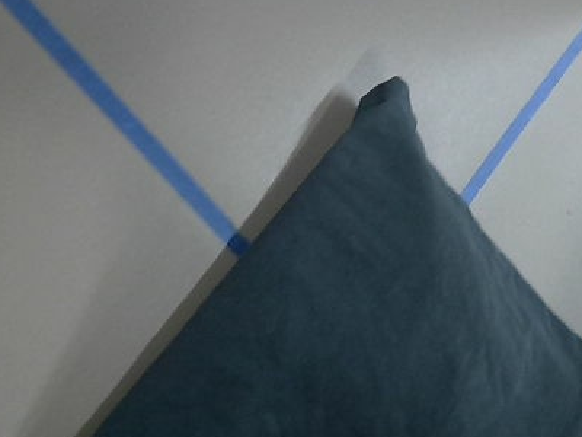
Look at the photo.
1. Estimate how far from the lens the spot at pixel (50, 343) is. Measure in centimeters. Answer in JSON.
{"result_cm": 28.9}
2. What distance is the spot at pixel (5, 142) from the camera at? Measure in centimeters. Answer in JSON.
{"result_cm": 28.2}
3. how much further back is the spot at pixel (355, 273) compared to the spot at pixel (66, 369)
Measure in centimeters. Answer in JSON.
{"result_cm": 6.7}
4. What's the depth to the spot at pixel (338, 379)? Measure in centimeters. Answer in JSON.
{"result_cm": 35.4}
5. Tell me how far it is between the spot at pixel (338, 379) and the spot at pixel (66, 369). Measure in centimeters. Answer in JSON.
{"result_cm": 13.6}
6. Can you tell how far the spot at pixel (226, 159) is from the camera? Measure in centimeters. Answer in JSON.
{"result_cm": 33.1}
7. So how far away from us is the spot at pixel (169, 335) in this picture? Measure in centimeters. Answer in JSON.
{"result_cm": 31.5}
